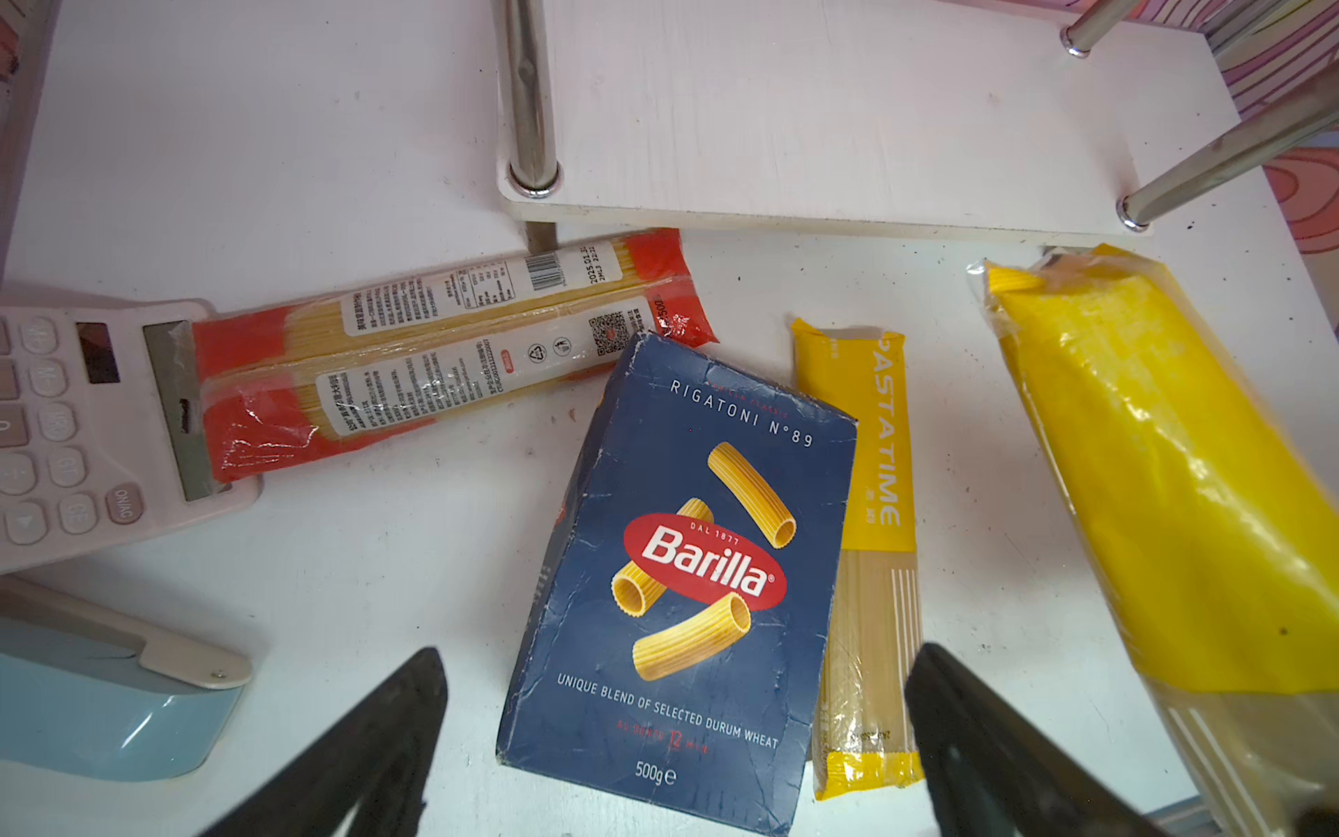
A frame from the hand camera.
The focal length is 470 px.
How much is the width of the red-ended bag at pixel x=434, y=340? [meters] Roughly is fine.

~0.08 meters

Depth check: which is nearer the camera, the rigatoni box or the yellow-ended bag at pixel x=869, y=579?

the rigatoni box

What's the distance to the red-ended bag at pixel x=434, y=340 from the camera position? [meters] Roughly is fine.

~0.27 meters

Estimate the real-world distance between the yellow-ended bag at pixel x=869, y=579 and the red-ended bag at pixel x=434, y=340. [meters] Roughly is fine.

~0.30 meters

